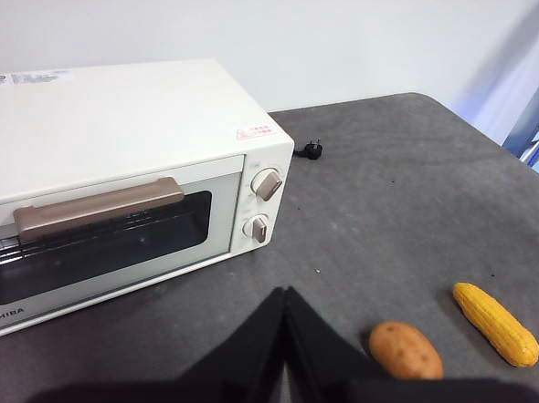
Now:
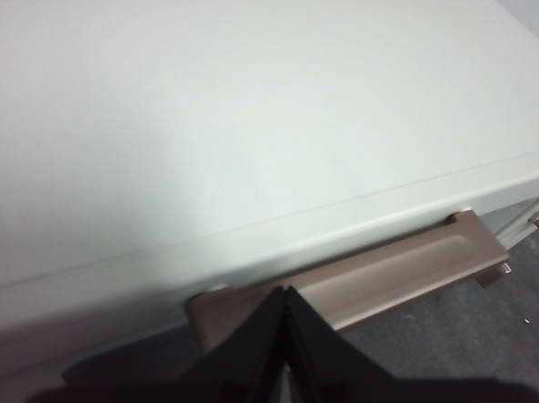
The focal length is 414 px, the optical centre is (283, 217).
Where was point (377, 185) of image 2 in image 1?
[113, 165]
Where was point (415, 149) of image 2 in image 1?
[141, 151]
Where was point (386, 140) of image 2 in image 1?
[127, 148]
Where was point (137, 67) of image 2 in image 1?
[5, 129]
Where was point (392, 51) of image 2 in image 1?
[149, 110]
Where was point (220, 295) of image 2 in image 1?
[29, 208]
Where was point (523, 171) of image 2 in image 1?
[199, 156]
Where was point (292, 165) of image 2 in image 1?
[72, 160]
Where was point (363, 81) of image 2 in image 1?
[125, 125]
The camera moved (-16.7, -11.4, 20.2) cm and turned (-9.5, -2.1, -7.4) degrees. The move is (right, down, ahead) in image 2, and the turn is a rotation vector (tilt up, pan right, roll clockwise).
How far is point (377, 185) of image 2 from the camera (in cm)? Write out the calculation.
Match in image 1: (113, 165)
Lens distortion: small
With the camera's turn undone = (113, 165) rotated by (9.5, 2.1, 7.4) degrees = (137, 73)
Parallax in x = 137 - 377 = -240 px
Pixels from centre = 137 - 283 = -146 px
Depth = (focal length * move right - pixels from centre * move ahead) / parallax = (414 * (-16.7) - (-146) * 20.2) / (-240) = (-6913.8 - (-2949.2)) / (-240) = -3964.6 / (-240) = 16.5 cm
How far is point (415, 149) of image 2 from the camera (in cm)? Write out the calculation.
Match in image 1: (141, 151)
Lens distortion: small
With the camera's turn undone = (141, 151) rotated by (9.5, 2.1, 7.4) degrees = (166, 62)
Parallax in x = 166 - 415 = -249 px
Pixels from centre = 166 - 283 = -117 px
Depth = (focal length * move right - pixels from centre * move ahead) / parallax = (414 * (-16.7) - (-117) * 20.2) / (-249) = (-6913.8 - (-2363.4)) / (-249) = -4550.4 / (-249) = 18.3 cm
